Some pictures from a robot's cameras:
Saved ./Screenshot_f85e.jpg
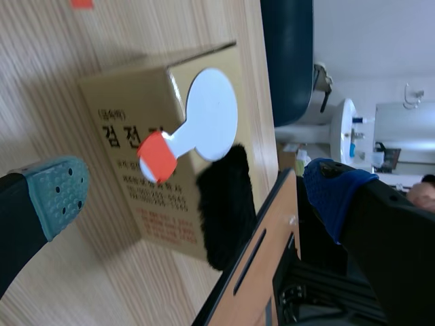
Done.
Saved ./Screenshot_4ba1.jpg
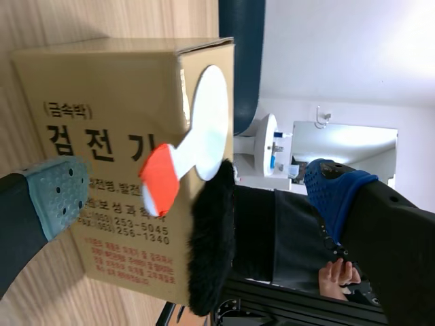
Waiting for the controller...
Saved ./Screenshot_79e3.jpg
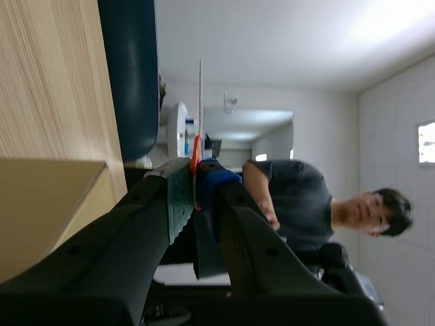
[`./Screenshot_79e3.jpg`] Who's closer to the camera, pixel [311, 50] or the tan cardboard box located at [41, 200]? The tan cardboard box located at [41, 200].
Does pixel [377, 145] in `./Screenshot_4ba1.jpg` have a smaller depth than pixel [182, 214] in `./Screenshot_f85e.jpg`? No.
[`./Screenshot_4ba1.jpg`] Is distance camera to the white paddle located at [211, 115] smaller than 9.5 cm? No.
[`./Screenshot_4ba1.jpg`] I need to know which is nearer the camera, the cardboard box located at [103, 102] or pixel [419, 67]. The cardboard box located at [103, 102].
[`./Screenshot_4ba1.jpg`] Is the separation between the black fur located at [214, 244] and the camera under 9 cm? No.
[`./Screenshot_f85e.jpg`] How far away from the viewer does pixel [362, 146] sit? 237.5 cm.
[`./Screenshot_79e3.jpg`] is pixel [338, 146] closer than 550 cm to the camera Yes.
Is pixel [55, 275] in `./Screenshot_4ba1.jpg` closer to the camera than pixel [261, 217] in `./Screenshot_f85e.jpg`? Yes.
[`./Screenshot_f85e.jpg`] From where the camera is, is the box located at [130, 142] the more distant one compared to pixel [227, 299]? No.
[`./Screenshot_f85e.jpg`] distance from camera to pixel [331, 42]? 194.2 cm.
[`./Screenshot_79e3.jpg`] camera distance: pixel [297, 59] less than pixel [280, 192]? No.
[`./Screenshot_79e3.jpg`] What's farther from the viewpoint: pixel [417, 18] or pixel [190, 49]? Pixel [190, 49].
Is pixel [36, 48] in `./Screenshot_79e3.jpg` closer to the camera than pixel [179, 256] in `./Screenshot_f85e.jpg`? Yes.
